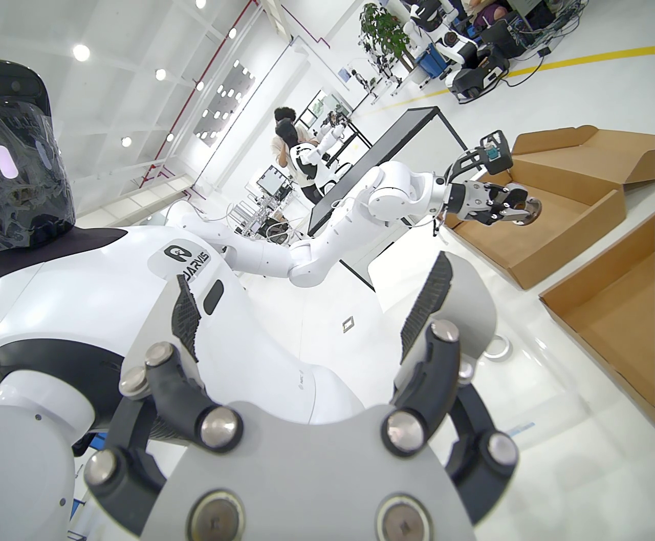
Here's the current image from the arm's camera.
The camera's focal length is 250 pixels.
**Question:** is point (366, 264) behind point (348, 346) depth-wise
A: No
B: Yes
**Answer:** A

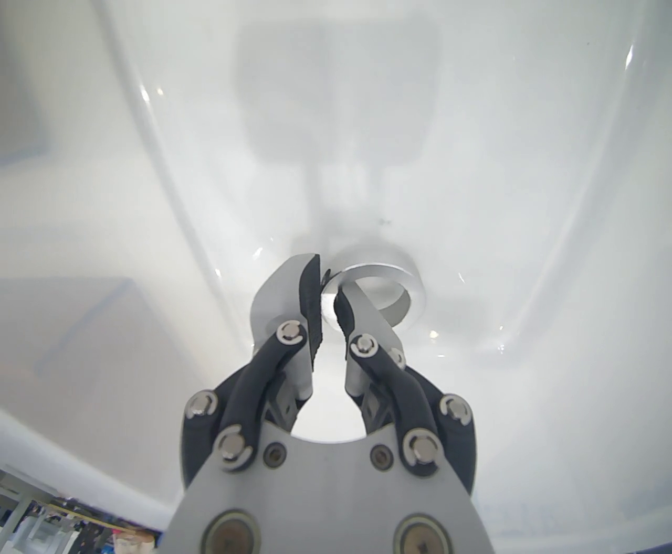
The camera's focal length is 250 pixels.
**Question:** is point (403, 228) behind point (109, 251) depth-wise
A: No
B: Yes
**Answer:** A

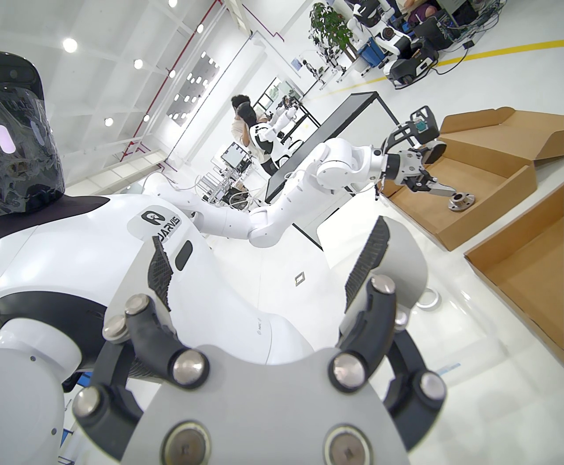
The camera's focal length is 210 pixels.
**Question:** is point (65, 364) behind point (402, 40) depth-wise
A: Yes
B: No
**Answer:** B

